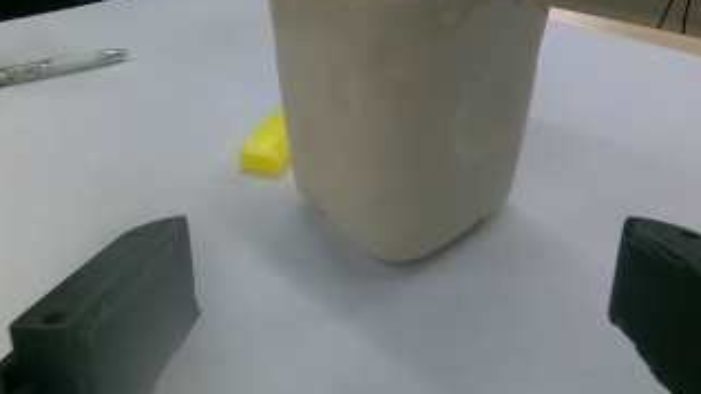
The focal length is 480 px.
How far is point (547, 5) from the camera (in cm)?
16.0
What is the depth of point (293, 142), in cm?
20.2
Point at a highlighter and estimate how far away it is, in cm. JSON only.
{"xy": [268, 144], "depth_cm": 24.8}
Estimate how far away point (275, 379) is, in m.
0.158
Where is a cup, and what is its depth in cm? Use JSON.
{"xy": [410, 85], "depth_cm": 14.0}
